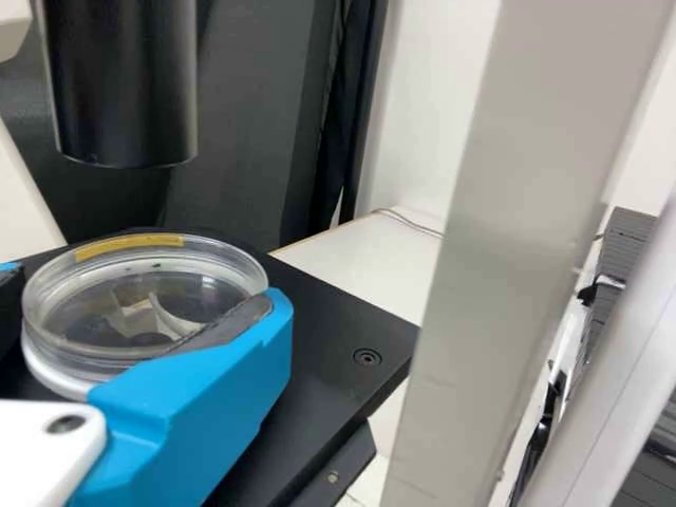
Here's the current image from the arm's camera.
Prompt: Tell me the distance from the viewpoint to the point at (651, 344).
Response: approximately 142 mm

